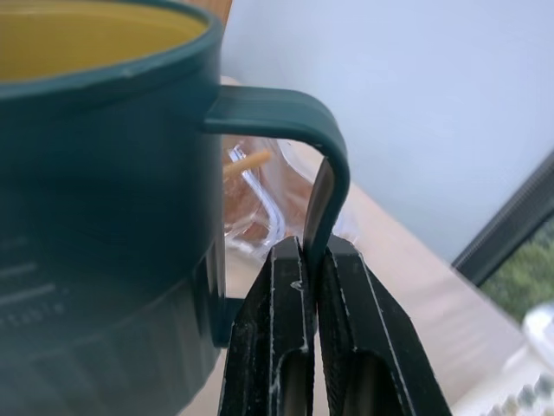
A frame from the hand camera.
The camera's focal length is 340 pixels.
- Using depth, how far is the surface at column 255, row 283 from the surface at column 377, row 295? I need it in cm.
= 2.5
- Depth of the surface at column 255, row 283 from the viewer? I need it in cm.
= 7.3
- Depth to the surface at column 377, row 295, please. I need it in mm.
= 67
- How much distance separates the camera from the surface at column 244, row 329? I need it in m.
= 0.063
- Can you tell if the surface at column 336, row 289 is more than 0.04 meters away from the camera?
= yes
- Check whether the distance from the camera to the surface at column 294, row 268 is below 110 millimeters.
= yes
